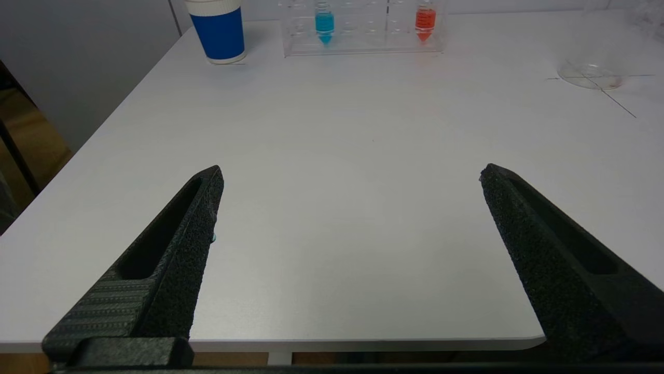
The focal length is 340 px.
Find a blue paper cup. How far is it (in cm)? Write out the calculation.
Location: (224, 47)
Opposite edges: (198, 32), (242, 28)
Apparent size = √((242 - 198)² + (32 - 28)²) = 44 px
Actual size ≈ 6.2 cm
Distance from the camera = focal length · actual size / apparent size = 340 · 6.2 / 44 = 47.9 cm
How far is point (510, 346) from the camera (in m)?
0.202
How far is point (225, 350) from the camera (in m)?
0.213
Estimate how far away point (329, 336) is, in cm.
20.6
